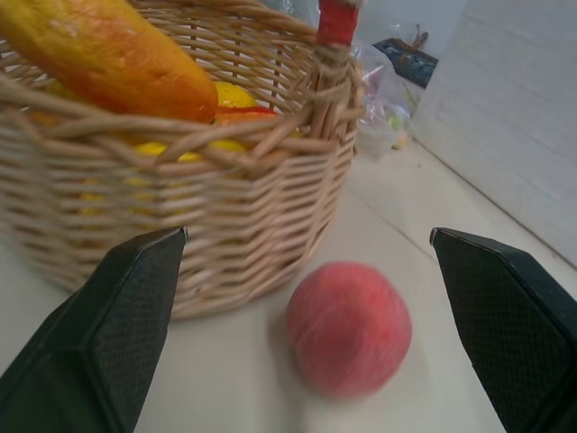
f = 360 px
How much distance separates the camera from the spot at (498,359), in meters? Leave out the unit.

0.072

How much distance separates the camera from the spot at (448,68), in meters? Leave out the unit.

0.397

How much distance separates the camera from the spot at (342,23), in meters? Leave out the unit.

0.111

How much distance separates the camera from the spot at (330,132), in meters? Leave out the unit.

0.135

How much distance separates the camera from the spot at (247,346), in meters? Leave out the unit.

0.175

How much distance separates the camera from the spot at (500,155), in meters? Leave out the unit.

0.372

